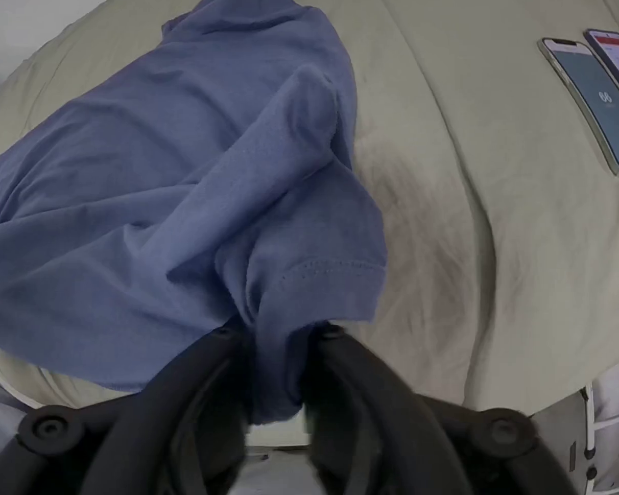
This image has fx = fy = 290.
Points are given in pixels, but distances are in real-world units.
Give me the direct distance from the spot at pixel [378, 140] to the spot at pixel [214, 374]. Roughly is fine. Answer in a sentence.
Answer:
It's about 0.16 m.
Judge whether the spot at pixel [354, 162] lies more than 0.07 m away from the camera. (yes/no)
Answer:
Yes.
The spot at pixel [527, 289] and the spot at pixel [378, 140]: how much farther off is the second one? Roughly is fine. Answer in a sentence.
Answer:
The spot at pixel [378, 140] sits 0.04 m further back.
